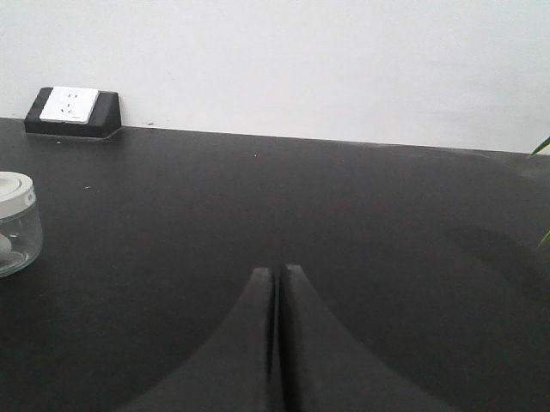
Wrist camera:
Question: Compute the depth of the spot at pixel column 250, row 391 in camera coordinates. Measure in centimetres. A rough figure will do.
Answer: 7 centimetres.

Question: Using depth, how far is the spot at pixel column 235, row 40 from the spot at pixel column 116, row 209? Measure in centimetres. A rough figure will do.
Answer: 42 centimetres.

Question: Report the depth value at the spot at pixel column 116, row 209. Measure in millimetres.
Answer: 531 millimetres.

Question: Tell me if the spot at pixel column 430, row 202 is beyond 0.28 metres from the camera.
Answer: Yes.

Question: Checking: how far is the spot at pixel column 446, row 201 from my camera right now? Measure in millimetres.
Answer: 621 millimetres.

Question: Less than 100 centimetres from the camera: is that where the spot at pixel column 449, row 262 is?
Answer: Yes.

